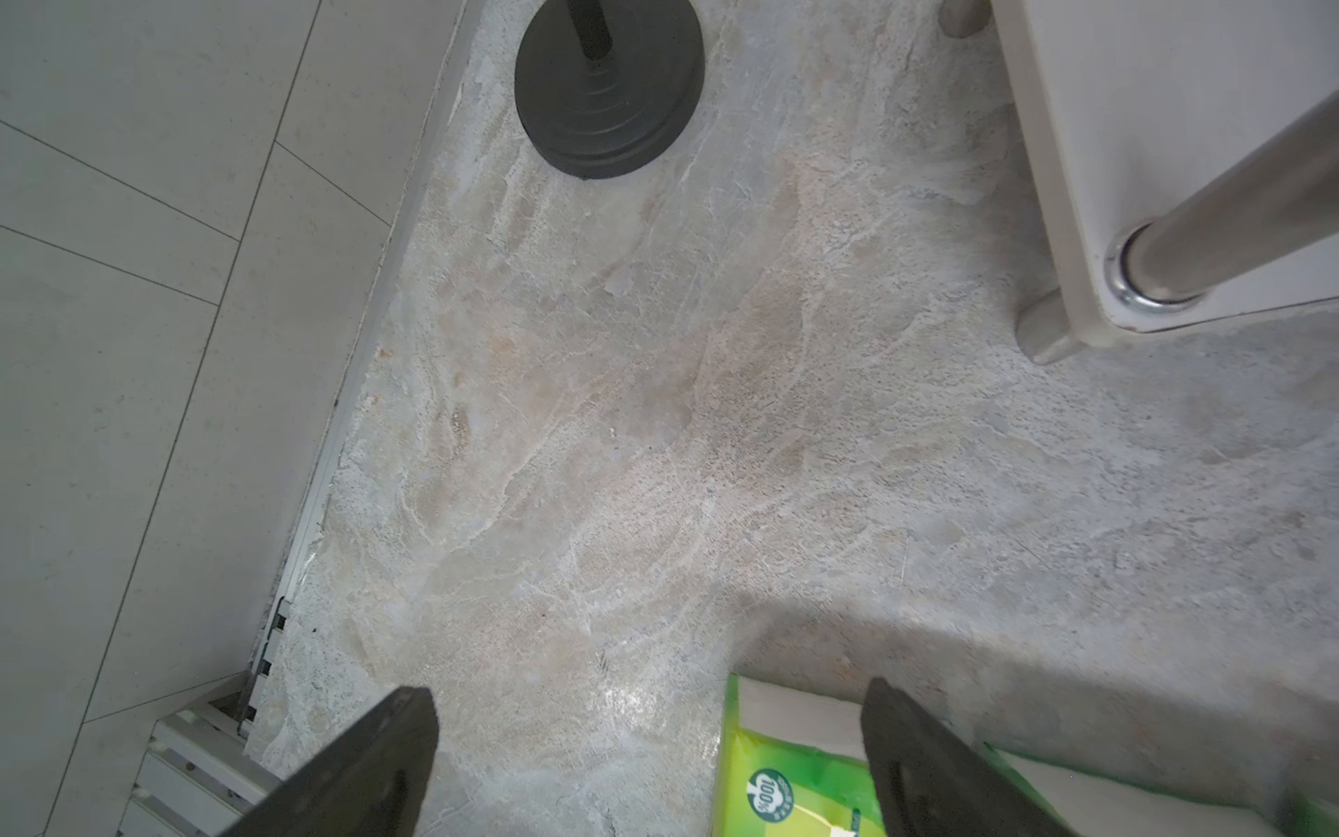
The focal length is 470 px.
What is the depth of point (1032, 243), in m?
0.220
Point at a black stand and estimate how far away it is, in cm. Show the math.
Position in the image: (611, 62)
Edges: (515, 89), (701, 89)
Span in pixels = 701 - 515 = 186 px
Physical span ~ 10.8 cm
Distance = focal length * physical span / span in pixels = 470 * 10.8 / 186 = 27.3 cm
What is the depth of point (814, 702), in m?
0.205
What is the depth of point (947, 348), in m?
0.223
